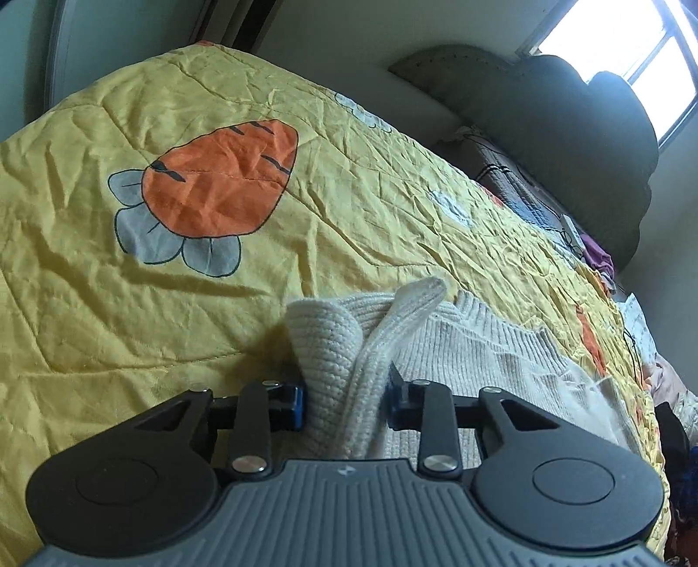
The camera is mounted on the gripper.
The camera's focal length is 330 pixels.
* **proximity winner the cream sweater at pixel 458,348 vs the surface at 325,195:** The cream sweater at pixel 458,348
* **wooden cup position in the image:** Not found
